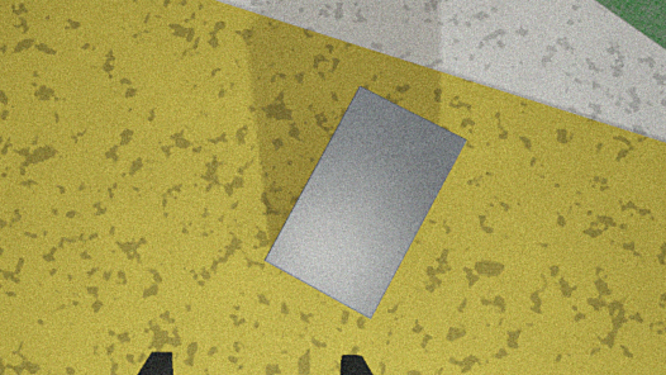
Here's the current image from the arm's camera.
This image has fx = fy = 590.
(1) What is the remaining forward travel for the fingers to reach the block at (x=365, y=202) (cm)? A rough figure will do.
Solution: Something like 18 cm.
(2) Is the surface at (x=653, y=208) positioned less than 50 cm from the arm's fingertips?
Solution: Yes
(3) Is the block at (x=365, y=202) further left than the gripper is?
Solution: No
